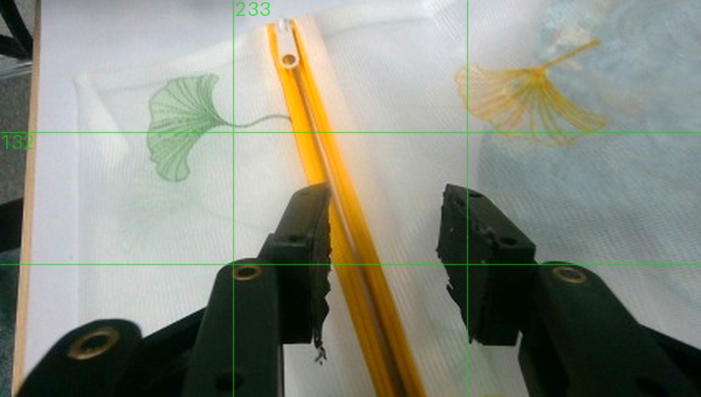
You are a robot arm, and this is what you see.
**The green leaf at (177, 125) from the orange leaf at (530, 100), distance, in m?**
0.148

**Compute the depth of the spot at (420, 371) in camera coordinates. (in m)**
0.097

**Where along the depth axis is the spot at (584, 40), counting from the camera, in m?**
0.158

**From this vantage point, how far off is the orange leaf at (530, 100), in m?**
0.149

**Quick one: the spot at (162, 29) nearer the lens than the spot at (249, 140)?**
No

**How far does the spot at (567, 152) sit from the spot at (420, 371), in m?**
0.100

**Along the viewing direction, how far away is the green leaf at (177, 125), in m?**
0.150

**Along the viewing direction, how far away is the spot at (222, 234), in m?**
0.130

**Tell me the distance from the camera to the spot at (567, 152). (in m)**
0.138

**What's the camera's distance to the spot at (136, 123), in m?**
0.151

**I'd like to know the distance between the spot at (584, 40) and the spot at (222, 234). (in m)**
0.174

